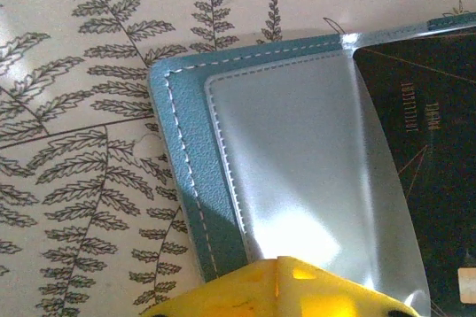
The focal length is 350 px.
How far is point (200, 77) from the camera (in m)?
0.09
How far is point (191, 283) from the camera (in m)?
0.09
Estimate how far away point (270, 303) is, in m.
0.07
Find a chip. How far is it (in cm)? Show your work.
Location: (475, 286)
Edge pixels: (475, 267), (475, 303)
Apparent span = 303 - 267 = 36 px
Real span ≈ 1.1 cm
Distance = focal length × real span / apparent span = 350 × 1.1 / 36 = 10.7 cm
